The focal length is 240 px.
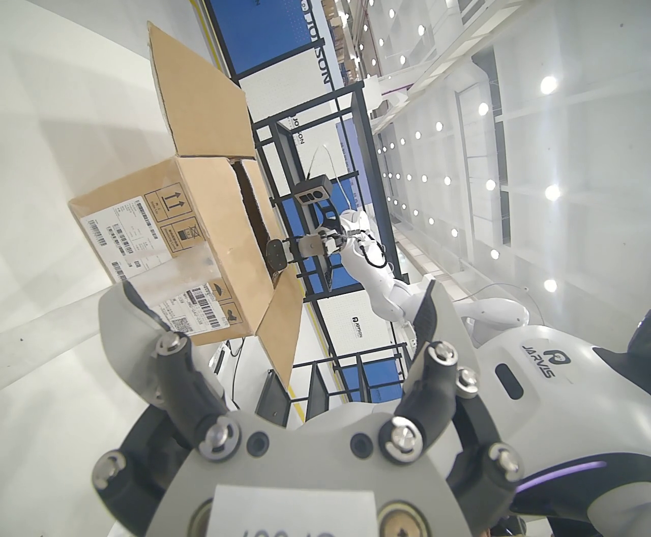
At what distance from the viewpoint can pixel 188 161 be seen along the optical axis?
10.34 inches

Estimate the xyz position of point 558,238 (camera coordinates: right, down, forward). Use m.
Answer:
(4.252, -0.592, 3.925)

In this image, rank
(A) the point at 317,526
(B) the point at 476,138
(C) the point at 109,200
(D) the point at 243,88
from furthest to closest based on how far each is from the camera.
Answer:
(B) the point at 476,138, (D) the point at 243,88, (C) the point at 109,200, (A) the point at 317,526

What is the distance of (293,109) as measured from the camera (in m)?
0.890

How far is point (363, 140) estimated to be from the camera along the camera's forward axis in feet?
3.100

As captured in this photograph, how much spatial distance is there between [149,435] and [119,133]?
48.2 cm

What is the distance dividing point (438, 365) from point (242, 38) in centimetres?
371.4

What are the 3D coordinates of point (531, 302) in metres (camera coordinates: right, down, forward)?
(4.326, 0.581, 4.554)

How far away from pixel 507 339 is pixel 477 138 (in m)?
5.488

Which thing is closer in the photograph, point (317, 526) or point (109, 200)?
point (317, 526)

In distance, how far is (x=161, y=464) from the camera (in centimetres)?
7.4

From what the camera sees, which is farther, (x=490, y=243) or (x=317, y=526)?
(x=490, y=243)

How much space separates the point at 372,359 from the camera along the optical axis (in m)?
3.771

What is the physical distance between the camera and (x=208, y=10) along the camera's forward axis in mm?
2451

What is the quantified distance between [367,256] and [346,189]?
2.823 metres

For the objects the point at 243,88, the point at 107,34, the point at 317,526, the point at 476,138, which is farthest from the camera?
the point at 476,138

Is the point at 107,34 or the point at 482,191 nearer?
the point at 107,34

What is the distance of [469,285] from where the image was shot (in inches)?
200.84

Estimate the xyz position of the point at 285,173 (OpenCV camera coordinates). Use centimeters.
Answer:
(-10.2, -40.0, 97.5)

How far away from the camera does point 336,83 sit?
9.011 feet

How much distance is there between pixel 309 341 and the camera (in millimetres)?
3286

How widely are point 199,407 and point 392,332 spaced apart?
403.1 cm

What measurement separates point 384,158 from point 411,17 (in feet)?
9.017
